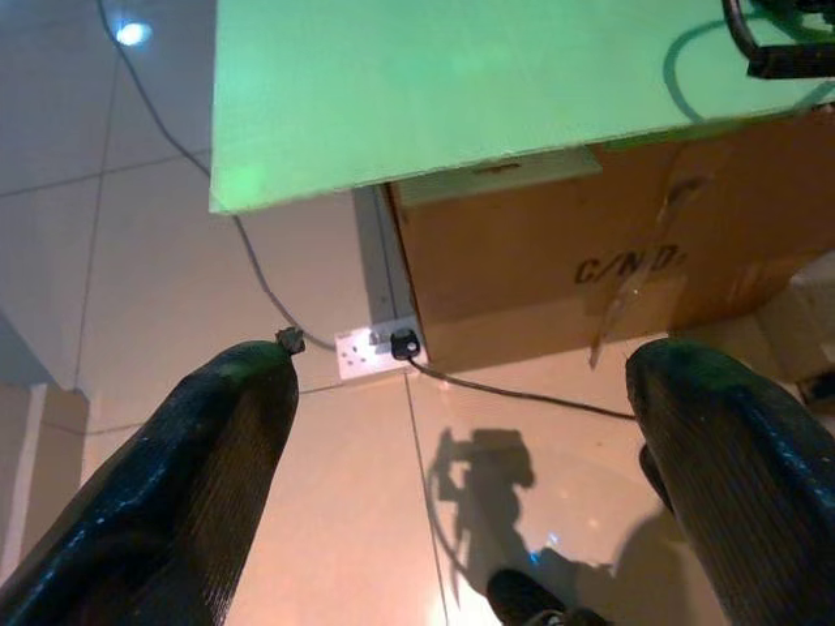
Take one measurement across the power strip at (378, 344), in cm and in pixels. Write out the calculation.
Real size ≈ 7.8 cm
Edge pixels: (373, 324), (385, 372)
Apparent size = √((385 - 373)² + (372 - 324)²) = 49 px
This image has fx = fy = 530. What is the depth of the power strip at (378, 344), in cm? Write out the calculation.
Distance = focal length · real size / apparent size = 530 · 7.8 / 49 = 84.4 cm
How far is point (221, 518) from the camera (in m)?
0.070
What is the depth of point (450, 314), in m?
0.624
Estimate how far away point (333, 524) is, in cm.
72.5
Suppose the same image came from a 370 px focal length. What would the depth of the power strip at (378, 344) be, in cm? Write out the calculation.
Distance = focal length · real size / apparent size = 370 · 7.8 / 49 = 58.9 cm
